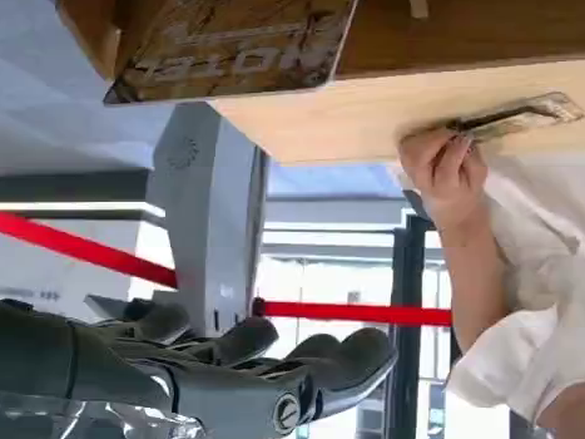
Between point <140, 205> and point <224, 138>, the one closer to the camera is point <224, 138>.
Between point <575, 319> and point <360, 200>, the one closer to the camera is point <575, 319>.
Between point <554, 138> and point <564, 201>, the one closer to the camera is point <554, 138>.
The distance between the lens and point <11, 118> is two hundred sixty-five centimetres.
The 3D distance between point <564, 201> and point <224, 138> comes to eighty-five centimetres.
